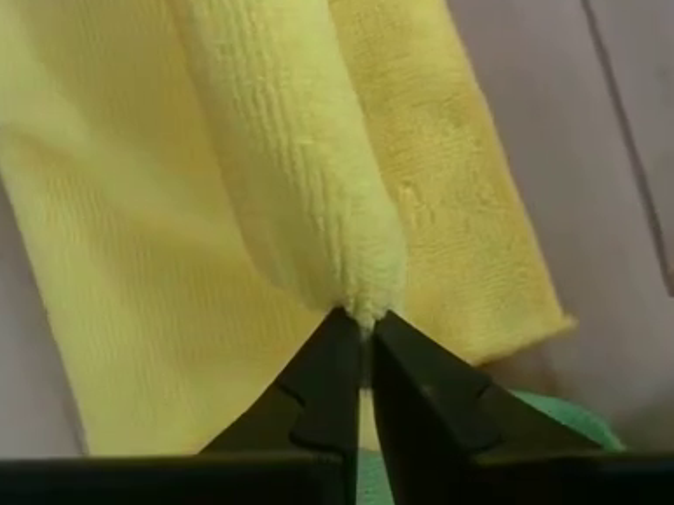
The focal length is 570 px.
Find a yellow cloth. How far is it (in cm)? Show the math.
Position in the image: (144, 27)
Edges: (14, 207), (460, 44)
Size in the image = √((460 - 14)² + (207 - 44)²) = 475 px
Physical size ≈ 13.5 cm
Distance = focal length × physical size / size in the image = 570 × 13.5 / 475 = 16.2 cm
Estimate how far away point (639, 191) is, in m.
0.15
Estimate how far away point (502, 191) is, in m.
0.15
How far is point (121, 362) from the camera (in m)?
0.17
